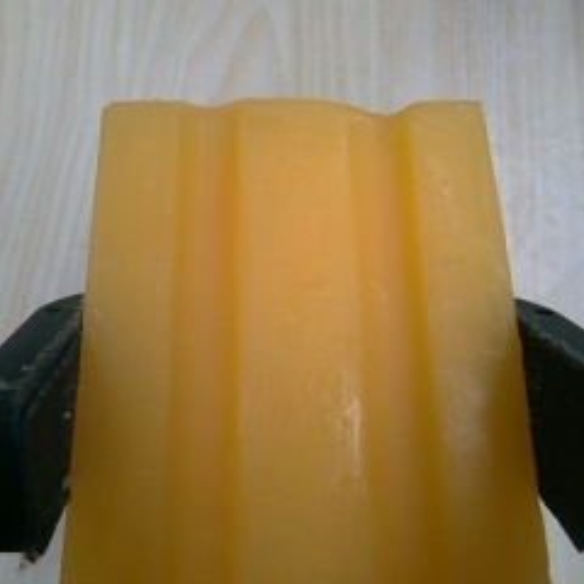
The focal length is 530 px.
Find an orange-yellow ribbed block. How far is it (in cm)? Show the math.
Pixel: (302, 427)
Edge pixels: (83, 343), (517, 343)
Size in the image = 517 - 83 = 434 px
Actual size ≈ 6.6 cm
Distance from the camera = focal length · actual size / size in the image = 530 · 6.6 / 434 = 8.1 cm
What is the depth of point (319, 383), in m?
0.08
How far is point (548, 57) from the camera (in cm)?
21.7
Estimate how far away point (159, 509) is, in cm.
7.4
